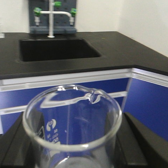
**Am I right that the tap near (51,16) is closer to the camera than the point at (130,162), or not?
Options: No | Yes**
No

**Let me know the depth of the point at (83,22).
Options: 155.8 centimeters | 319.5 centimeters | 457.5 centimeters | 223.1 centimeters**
155.8 centimeters

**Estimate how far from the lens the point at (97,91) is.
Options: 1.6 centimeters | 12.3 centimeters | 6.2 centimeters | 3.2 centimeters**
12.3 centimeters

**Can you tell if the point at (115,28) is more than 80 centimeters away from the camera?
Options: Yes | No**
Yes

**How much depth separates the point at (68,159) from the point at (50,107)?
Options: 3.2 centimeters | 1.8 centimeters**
3.2 centimeters

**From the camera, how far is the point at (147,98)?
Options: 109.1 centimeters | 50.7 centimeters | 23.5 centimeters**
109.1 centimeters

